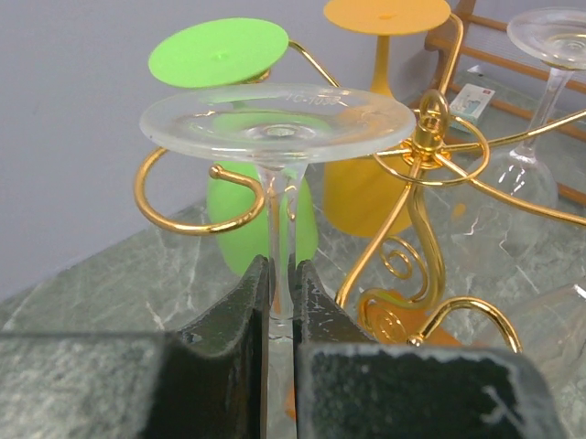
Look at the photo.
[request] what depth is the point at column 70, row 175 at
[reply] The camera is 18.9 inches from the point at column 70, row 175.
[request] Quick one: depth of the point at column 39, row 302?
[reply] It's roughly 19.9 inches from the lens.
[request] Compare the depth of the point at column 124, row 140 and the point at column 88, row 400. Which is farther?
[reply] It would be the point at column 124, row 140.
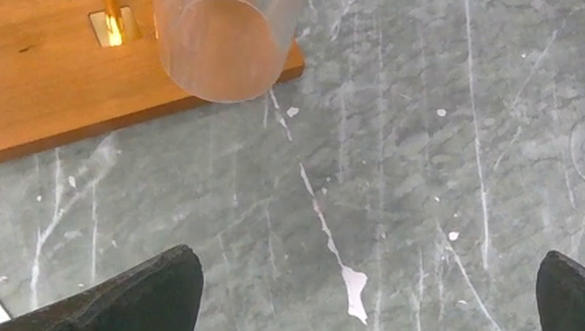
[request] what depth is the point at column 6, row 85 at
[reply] The camera is 14.7 inches from the point at column 6, row 85.
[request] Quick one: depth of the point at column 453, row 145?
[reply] It's roughly 16.8 inches from the lens.
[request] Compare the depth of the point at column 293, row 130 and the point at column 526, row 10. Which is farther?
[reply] It would be the point at column 526, row 10.
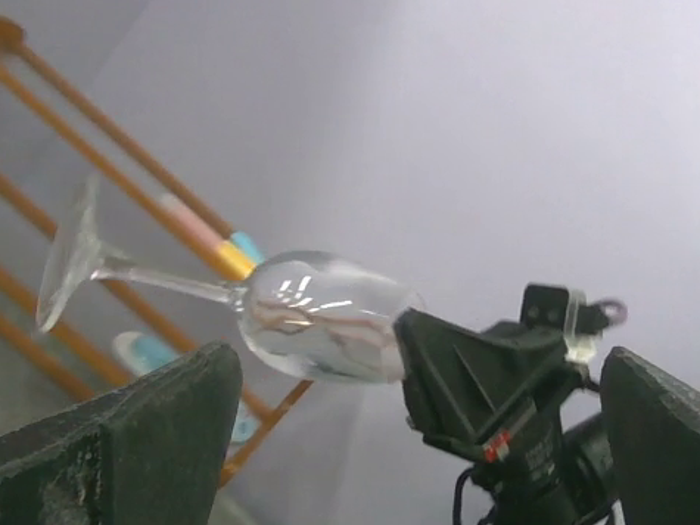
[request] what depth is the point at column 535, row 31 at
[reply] The camera is 28.7 inches from the point at column 535, row 31.
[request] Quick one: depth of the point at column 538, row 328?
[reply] It's roughly 16.0 inches from the lens.
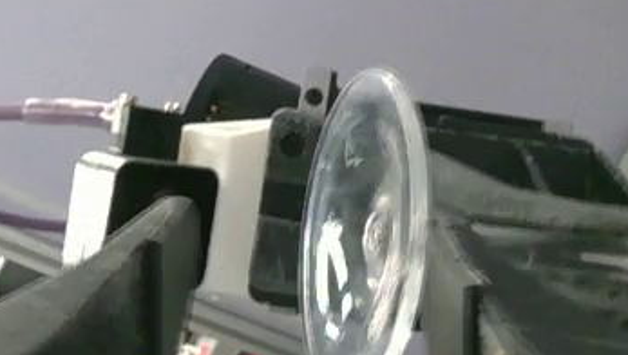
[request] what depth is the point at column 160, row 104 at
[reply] The camera is 33.3 inches from the point at column 160, row 104.
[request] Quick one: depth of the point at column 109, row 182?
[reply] It's roughly 9.6 inches from the lens.
